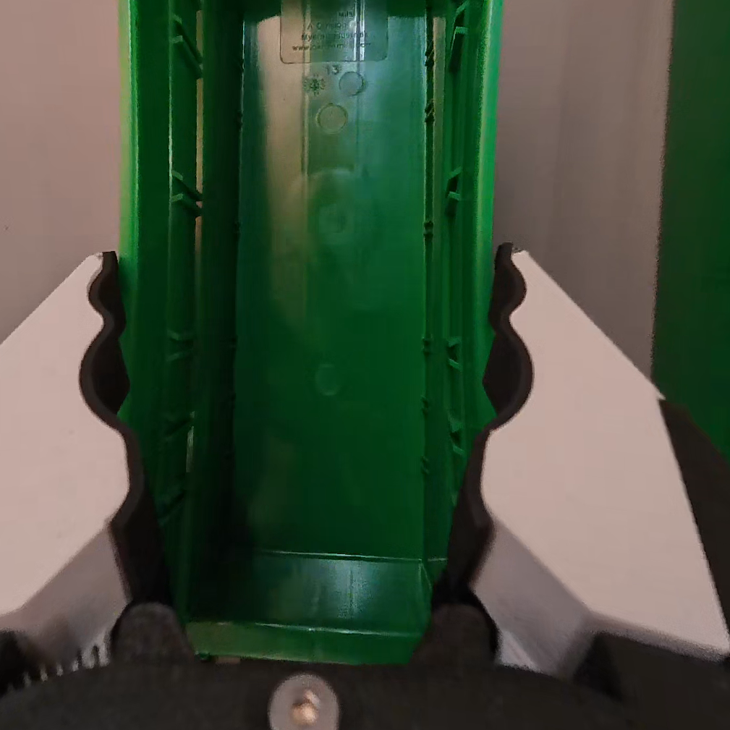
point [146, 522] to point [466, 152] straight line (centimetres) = 12.5
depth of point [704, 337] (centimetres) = 26.4
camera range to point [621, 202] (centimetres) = 31.2
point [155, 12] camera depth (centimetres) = 14.8
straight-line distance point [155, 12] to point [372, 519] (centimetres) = 18.6
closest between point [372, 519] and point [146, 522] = point [146, 522]
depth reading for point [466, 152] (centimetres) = 15.6
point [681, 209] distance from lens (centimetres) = 29.0
